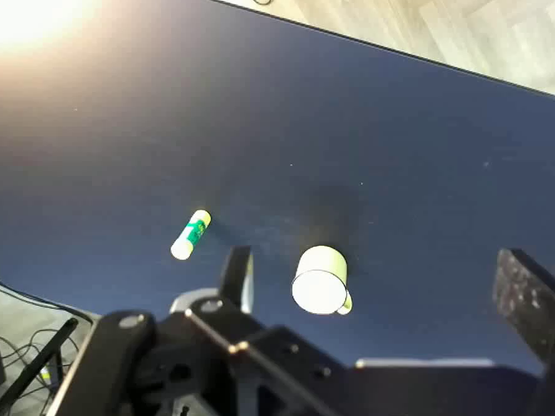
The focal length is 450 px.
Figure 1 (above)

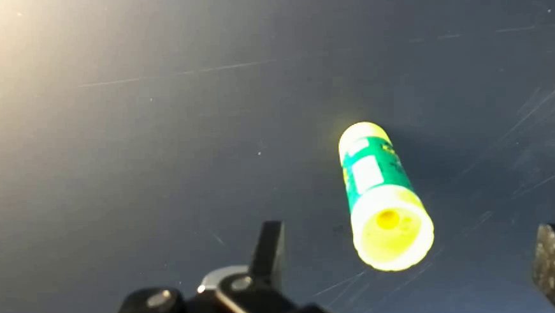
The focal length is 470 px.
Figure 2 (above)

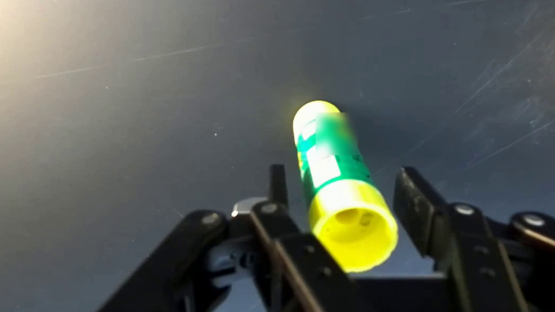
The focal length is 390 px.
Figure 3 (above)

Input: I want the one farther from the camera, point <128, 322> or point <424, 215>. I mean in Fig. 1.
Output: point <424, 215>
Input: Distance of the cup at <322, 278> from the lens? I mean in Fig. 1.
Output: roughly 74.3cm
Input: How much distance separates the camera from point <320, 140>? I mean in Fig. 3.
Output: roughly 18.1cm
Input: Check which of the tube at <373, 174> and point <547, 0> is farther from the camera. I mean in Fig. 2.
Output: point <547, 0>
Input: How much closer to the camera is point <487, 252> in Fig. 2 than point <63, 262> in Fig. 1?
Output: 65.6cm
